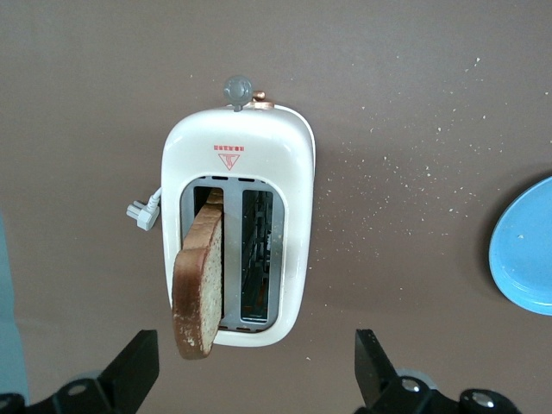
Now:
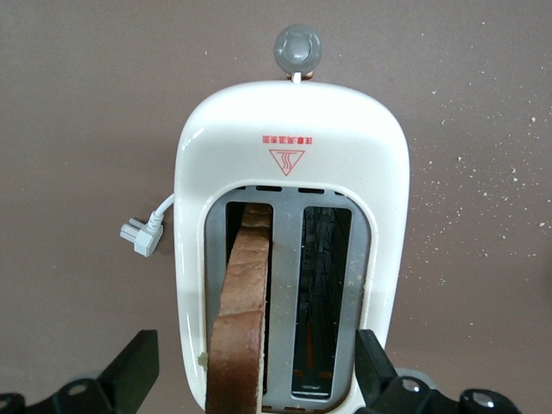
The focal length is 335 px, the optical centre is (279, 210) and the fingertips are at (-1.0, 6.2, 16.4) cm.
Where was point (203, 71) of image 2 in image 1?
[189, 89]
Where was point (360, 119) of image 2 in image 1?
[274, 135]
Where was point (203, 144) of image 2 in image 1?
[177, 149]
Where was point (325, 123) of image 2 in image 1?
[252, 138]
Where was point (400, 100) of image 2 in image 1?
[338, 113]
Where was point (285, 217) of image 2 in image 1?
[231, 196]
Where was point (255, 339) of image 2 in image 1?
[200, 261]
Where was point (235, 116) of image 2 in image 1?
[197, 132]
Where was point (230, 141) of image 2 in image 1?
[194, 147]
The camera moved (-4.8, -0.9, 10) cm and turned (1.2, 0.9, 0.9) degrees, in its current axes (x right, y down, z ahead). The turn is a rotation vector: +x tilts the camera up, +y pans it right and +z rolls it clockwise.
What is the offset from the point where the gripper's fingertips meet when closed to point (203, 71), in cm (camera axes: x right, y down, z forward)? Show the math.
In image 1: (189, 89)
Lens distortion: small
With the camera's turn undone = (189, 89) rotated by (-1.2, -0.9, -0.9) degrees = (182, 98)
Disparity in y = 98 − 71 = 27 px
Pixels from centre = 98 − 210 = -112 px
Depth = (focal length × move down − pixels from centre × move ahead) / disparity = (335 × (-0.9) − (-112) × 10) / 27 = (-301.5 − (-1120)) / 27 = 818.5 / 27 = 30.3 cm
Right of the camera = (x − centre x) × depth / focal length = (203 − 279) × 30.3 / 335 = -6.9 cm
Down from the camera = (y − centre y) × depth / focal length = (71 − 210) × 30.3 / 335 = -12.6 cm
Offset = (right, down, depth) − fingertips = (-6.9, -12.6, 30.3) − (-1.0, 6.2, 16.4) = (-5.9, -18.8, 13.9) cm
If I closed now, would that point be between the fingertips? no
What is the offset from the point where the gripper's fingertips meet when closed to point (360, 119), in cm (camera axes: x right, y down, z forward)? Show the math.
In image 1: (274, 135)
Lens distortion: small
With the camera's turn undone = (274, 135) rotated by (-1.2, -0.9, -0.9) degrees = (268, 142)
Disparity in x = 268 − 360 = -92 px
Pixels from centre = 268 − 279 = -11 px
Depth = (focal length × move right − pixels from centre × move ahead) / disparity = (335 × (-4.8) − (-11) × 10) / (-92) = (-1608 − (-110)) / (-92) = -1498 / (-92) = 16.3 cm
Right of the camera = (x − centre x) × depth / focal length = (360 − 279) × 16.3 / 335 = 3.9 cm
Down from the camera = (y − centre y) × depth / focal length = (119 − 210) × 16.3 / 335 = -4.4 cm
Offset = (right, down, depth) − fingertips = (3.9, -4.4, 16.3) − (-1.0, 6.2, 16.4) = (4.9, -10.6, -0.1) cm
If I closed now, would that point be between the fingertips? no
